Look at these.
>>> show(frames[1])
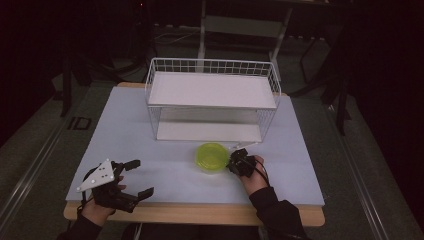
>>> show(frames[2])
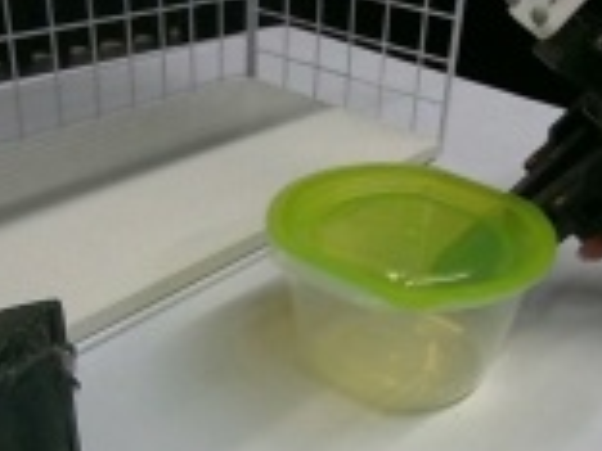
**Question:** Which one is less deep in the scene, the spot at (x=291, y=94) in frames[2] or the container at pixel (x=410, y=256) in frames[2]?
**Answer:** the container at pixel (x=410, y=256) in frames[2]

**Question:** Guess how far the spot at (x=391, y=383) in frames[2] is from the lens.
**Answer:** 11.9 inches

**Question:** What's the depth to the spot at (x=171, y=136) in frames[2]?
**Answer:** 19.4 inches

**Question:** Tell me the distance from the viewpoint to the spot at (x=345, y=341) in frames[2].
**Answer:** 11.8 inches

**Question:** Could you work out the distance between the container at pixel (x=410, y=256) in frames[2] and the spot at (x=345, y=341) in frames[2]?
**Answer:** 2.7 inches

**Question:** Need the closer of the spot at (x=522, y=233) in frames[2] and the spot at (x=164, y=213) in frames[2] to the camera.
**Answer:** the spot at (x=522, y=233) in frames[2]

